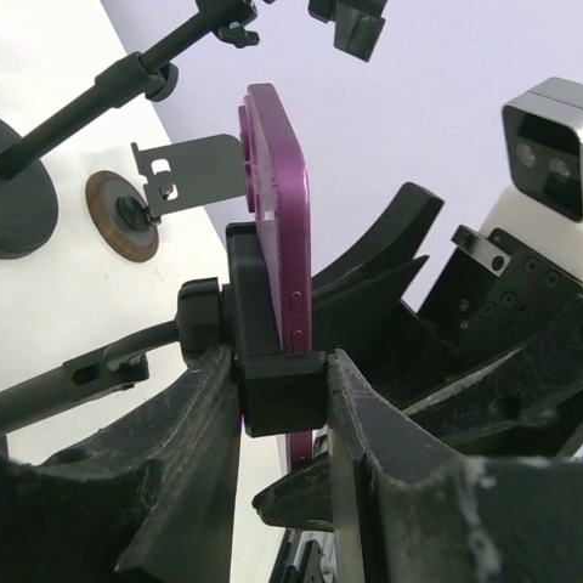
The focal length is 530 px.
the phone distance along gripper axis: 1.1cm
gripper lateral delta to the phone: left by 0.1cm
